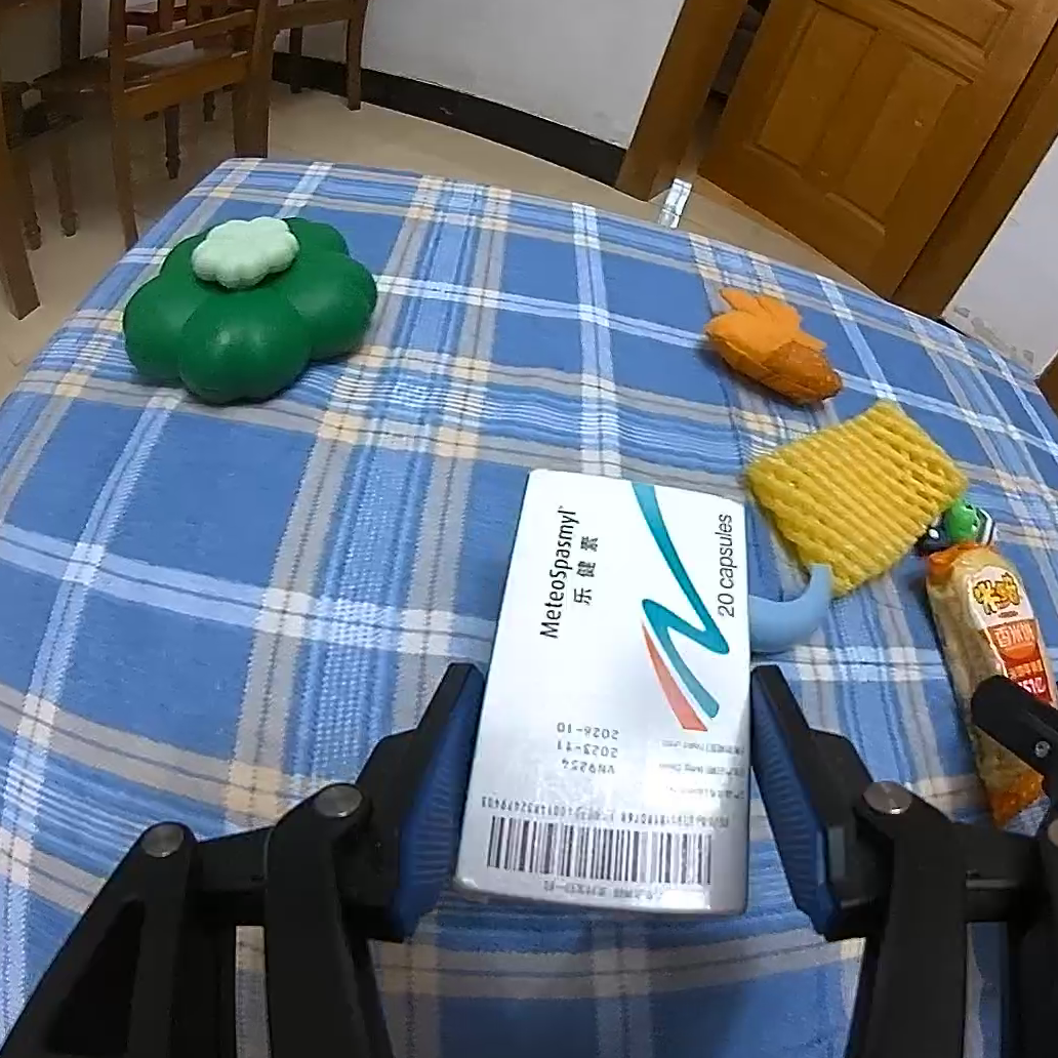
Question: Suppose the green clover toy gets flicked horizontally so it crosses the whole picture before leaving. Does it go right or left?
Answer: Right.

Question: Would the left arm have the shorter reach to the green clover toy, if arms stood at the photo's left and right edges?
Answer: Yes.

